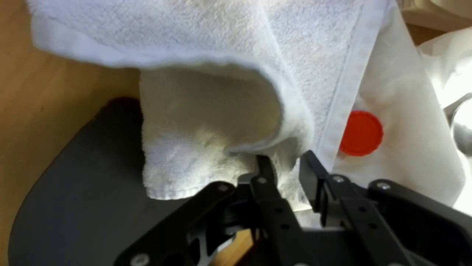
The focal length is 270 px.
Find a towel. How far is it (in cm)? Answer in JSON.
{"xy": [221, 37], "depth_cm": 13.5}
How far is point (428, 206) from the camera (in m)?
0.105
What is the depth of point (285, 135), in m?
0.148
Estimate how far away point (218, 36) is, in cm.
13.5
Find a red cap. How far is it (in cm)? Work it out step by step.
Pixel: (361, 133)
Edges: (356, 156), (370, 113)
Apparent size = √((370 − 356)² + (156 − 113)²) = 45 px
Actual size ≈ 3.1 cm
Distance from the camera = focal length × actual size / apparent size = 270 × 3.1 / 45 = 18.6 cm
